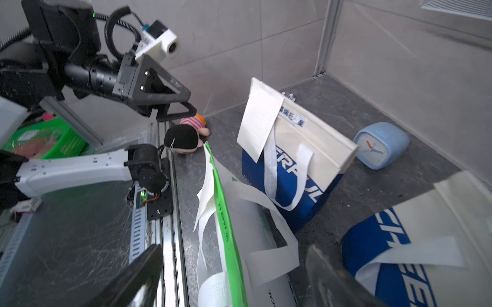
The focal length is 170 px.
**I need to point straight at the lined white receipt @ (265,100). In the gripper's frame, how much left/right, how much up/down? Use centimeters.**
You'd move 4.6 centimeters right and 3.2 centimeters up.

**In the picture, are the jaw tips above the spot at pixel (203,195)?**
No.

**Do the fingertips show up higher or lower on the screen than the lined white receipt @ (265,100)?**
In the photo, the fingertips appear lower than the lined white receipt @ (265,100).

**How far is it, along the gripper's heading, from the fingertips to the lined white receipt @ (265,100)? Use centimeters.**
Something like 24.3 centimeters.

